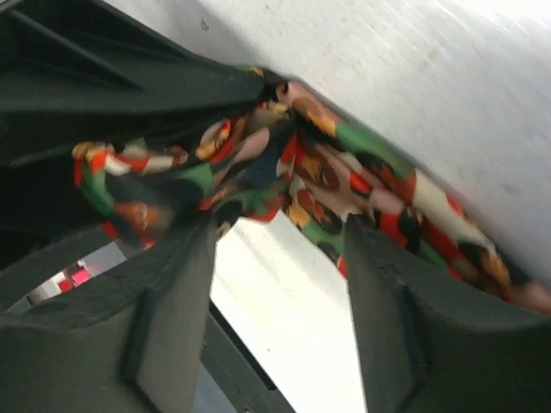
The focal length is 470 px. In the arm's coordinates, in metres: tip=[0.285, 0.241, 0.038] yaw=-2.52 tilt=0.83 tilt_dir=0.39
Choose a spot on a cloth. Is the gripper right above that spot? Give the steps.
Cloth: at (290, 159)
Where the gripper would land: (317, 195)
Offset right in the image ≈ -0.010 m
Offset up in the image ≈ 0.012 m
Image right, in the arm's axes = (cos(yaw), sin(yaw)) = (cos(-2.52), sin(-2.52)) = (-0.813, -0.582)
Image up, in the arm's axes = (-sin(yaw), cos(yaw)) = (0.582, -0.813)
Move = offset right * image right + offset up * image up = -0.010 * (-0.813, -0.582) + 0.012 * (0.582, -0.813) = (0.015, -0.004) m
Goal = tip + move = (0.285, 0.241) + (0.015, -0.004) = (0.300, 0.237) m
Length of the move = sqrt(0.015^2 + (-0.004)^2) = 0.016 m
Lined up (within 0.02 m)? 0.016 < 0.02, so yes
